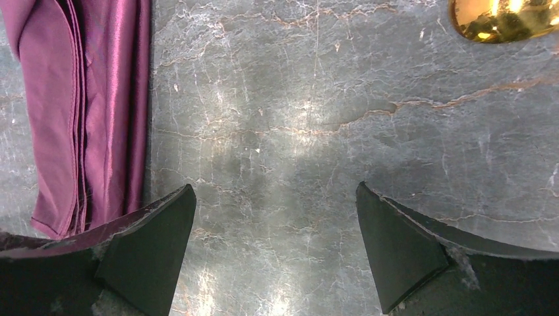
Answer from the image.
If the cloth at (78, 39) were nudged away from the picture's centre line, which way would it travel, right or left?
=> left
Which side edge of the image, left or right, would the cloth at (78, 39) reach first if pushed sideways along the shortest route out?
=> left
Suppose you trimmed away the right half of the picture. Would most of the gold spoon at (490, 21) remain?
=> no
